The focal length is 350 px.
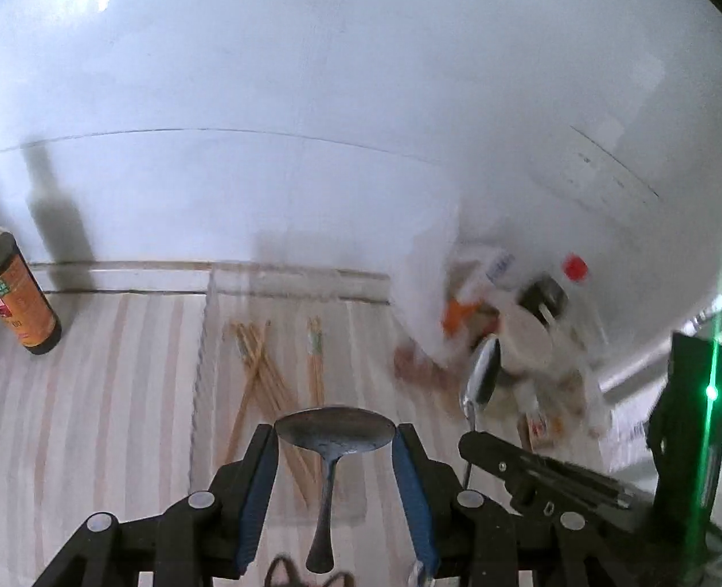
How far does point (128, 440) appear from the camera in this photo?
0.29 m

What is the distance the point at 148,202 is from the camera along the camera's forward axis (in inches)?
12.72

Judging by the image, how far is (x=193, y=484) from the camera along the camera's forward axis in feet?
0.95

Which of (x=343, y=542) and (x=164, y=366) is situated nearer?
(x=343, y=542)

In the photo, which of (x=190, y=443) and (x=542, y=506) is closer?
(x=542, y=506)

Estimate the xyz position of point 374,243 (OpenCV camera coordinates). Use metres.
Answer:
(0.017, -0.063, 0.440)

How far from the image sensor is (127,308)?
38.4 cm

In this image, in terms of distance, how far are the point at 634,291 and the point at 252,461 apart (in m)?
0.69

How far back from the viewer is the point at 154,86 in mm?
227

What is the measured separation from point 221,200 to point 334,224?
130mm

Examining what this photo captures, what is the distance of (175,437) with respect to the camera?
1.033 ft

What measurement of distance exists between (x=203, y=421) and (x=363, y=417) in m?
0.30

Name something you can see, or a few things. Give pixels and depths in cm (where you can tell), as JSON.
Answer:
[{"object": "striped mat", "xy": [102, 409], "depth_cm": 29.9}, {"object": "metal spoon", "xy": [331, 436], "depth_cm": 11.1}, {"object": "dark sauce bottle", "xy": [10, 290]}]

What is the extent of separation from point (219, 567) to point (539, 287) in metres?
0.43

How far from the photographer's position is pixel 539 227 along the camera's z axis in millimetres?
443

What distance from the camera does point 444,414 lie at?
0.44 meters

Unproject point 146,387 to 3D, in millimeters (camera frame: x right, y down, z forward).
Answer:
(-242, 101, 335)
